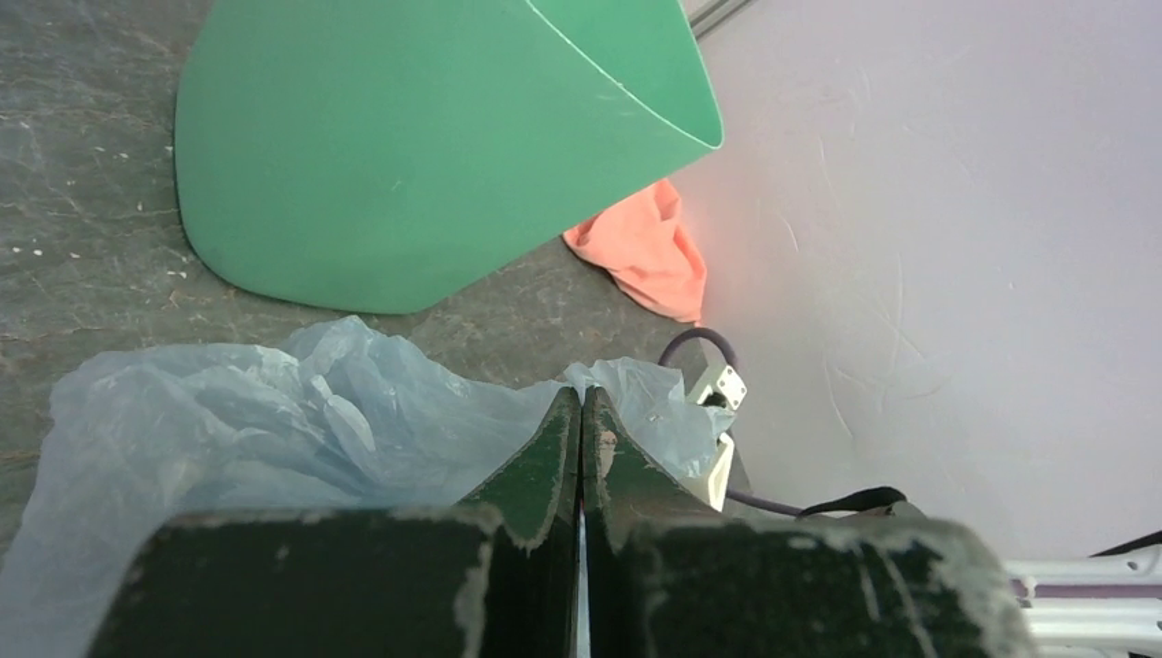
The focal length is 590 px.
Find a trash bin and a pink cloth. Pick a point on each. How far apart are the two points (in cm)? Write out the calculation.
Trash bin: at (409, 133), depth ≈ 24.6 cm
Pink cloth: at (635, 240), depth ≈ 70.7 cm
Gap across the image ≈ 13.2 cm
Depth gap = 70.7 - 24.6 = 46.1 cm
Straight-line distance = √(gap across the image² + depth gap²) = √(13.2² + 46.1²) = 48.0 cm
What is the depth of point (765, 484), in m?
0.814
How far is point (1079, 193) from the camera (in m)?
0.628
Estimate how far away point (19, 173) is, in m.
0.290
